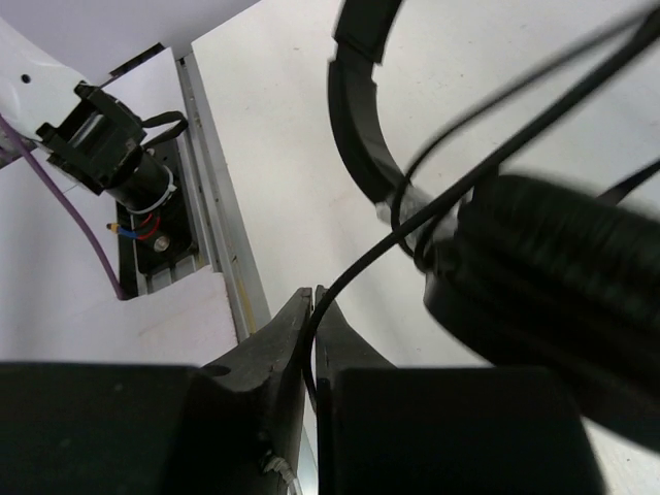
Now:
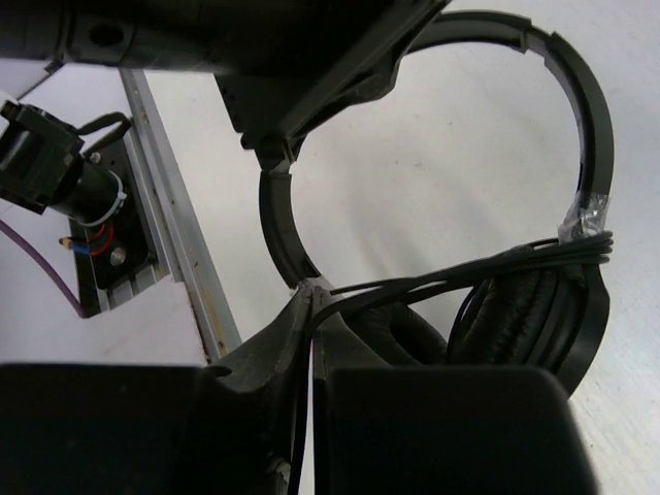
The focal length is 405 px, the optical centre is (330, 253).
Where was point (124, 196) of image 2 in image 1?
[174, 188]
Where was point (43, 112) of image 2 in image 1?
[116, 100]
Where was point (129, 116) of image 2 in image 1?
[186, 117]
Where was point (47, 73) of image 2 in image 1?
[113, 77]
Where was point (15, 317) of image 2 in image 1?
[57, 294]
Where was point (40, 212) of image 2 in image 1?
[98, 194]
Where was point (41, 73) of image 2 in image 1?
[108, 77]
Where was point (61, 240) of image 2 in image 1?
[109, 225]
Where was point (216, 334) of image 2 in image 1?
[248, 324]
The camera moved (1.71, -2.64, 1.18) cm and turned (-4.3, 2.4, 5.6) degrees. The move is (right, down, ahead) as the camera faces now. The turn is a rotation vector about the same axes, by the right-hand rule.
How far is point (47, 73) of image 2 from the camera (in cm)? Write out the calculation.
Same point in image 1: (113, 77)
Lens distortion: small
With the camera's turn undone = (113, 77) rotated by (4.3, -2.4, -5.6) degrees = (64, 59)
Disparity in x = 64 − 47 = 17 px
Pixels from centre = 64 − 330 = -266 px
Depth = (focal length × move right − pixels from centre × move ahead) / disparity = (405 × 1.71 − (-266) × 1.18) / 17 = (692.55 − (-313.88)) / 17 = 1006.43 / 17 = 59.2 cm
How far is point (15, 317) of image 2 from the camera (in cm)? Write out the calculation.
Same point in image 1: (57, 294)
Lens distortion: small
With the camera's turn undone = (57, 294) rotated by (4.3, -2.4, -5.6) degrees = (38, 292)
Disparity in y = 292 − 317 = -25 px
Pixels from centre = 292 − 253 = 39 px
Depth = (focal length × move down − pixels from centre × move ahead) / disparity = (405 × (-2.64) − 39 × 1.18) / (-25) = (-1069.2 − 46.02) / (-25) = -1115.22 / (-25) = 44.6 cm
